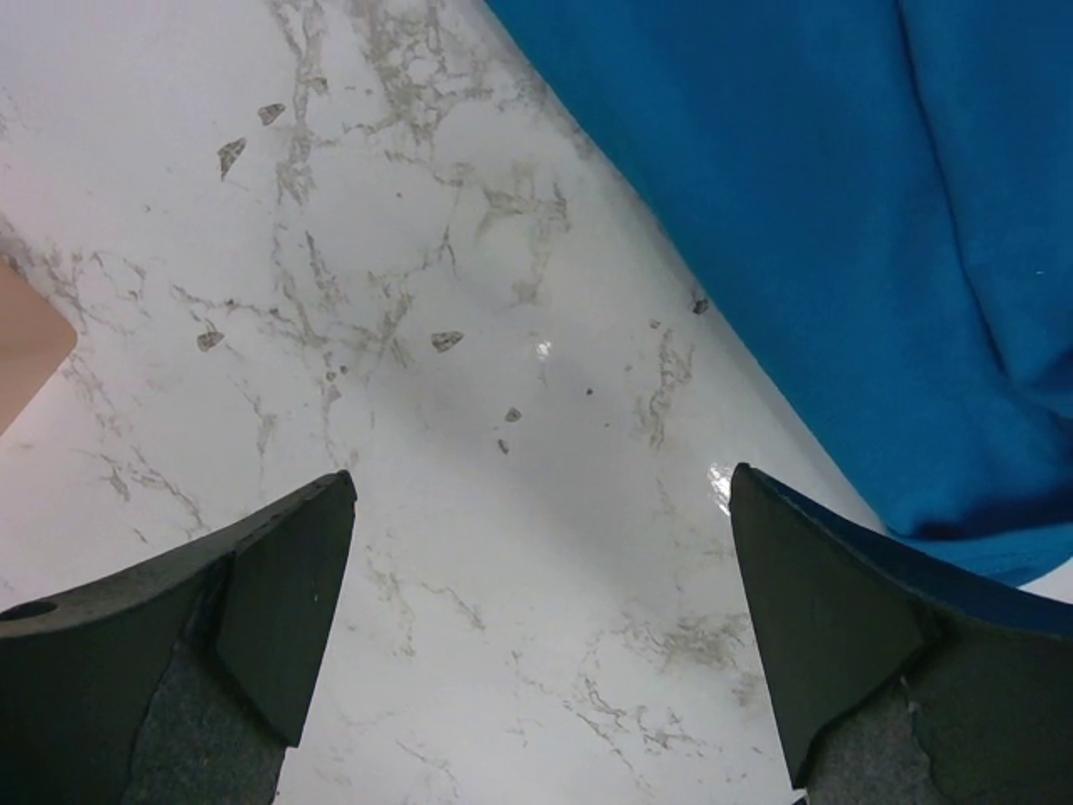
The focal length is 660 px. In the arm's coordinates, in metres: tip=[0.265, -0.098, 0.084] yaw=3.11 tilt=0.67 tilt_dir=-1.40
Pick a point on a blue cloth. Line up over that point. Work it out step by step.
Blue cloth: pixel (850, 163)
Where the gripper would land: (575, 410)
Gap right in the picture ≈ 0.080 m
Gap up in the picture ≈ 0.078 m
Picture right, in the arm's axes = (cos(yaw), sin(yaw)) = (cos(3.11), sin(3.11)) = (-1.000, 0.032)
Picture up, in the arm's axes = (-sin(yaw), cos(yaw)) = (-0.032, -1.000)
Move = gap right · picture right + gap up · picture up = 0.080 · (-1.000, 0.032) + 0.078 · (-0.032, -1.000) = (-0.082, -0.075) m
New position = tip + move = (0.265, -0.098) + (-0.082, -0.075) = (0.183, -0.173) m
Length of the move = √((-0.082)² + (-0.075)²) = 0.111 m
Lined up before the move (within 0.02 m)? 0.111 ≥ 0.02, so no
